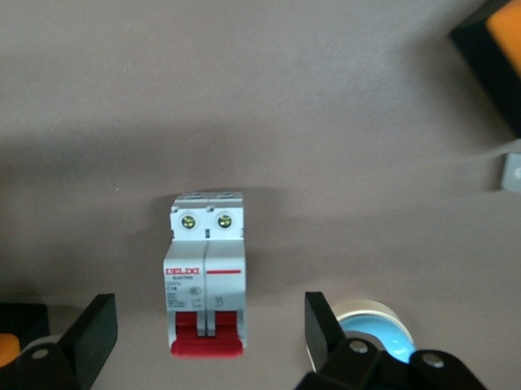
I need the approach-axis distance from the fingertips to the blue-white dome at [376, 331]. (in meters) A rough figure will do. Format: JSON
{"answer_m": 0.03}

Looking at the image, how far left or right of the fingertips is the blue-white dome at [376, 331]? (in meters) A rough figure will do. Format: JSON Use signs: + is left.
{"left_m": -0.09}

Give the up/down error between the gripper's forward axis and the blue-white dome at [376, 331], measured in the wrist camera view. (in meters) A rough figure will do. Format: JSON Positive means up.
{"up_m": -0.04}

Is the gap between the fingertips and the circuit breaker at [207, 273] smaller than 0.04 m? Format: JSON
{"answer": true}

